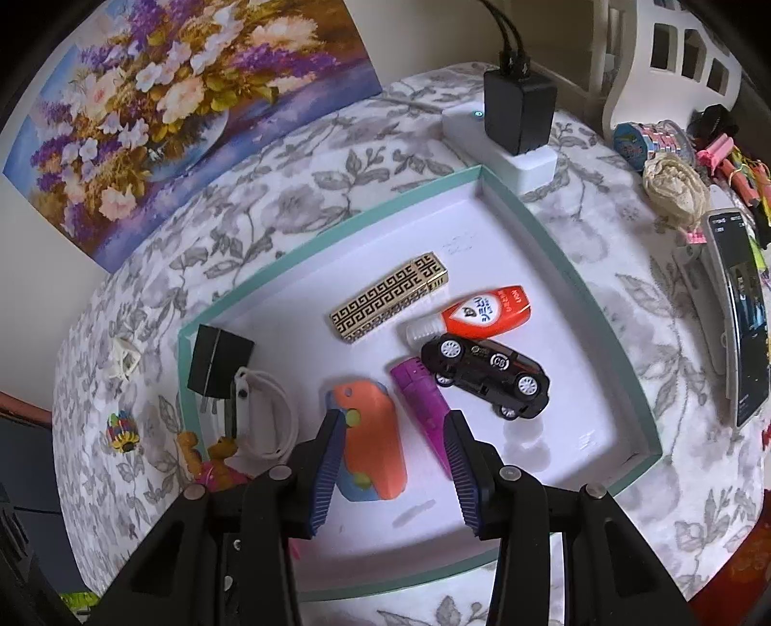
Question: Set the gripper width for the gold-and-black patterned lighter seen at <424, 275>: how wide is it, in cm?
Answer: 2.4 cm.

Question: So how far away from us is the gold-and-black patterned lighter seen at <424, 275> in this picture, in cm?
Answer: 18.4 cm.

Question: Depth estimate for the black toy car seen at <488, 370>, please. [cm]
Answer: 14.4 cm.

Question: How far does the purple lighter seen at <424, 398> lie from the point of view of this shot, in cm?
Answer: 16.8 cm.

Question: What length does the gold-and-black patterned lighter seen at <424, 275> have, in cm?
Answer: 8.0 cm.

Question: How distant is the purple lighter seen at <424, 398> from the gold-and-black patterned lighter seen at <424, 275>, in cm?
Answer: 7.7 cm.

